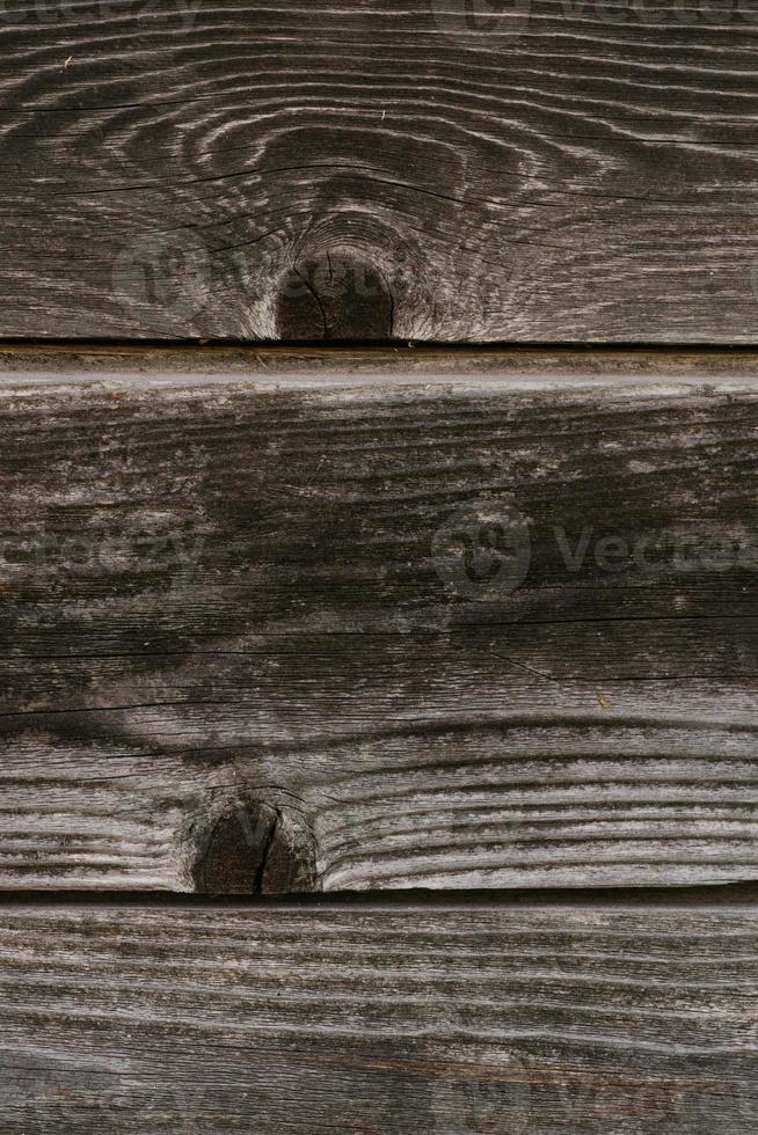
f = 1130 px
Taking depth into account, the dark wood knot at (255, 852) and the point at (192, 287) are 15.7 centimetres apart.
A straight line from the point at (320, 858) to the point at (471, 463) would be 12.0 centimetres long.
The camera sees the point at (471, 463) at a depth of 30.8 centimetres.
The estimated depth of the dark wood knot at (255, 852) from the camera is 31.8 centimetres.
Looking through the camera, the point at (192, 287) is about 30.6 centimetres away.
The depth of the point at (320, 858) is 32.4 centimetres.
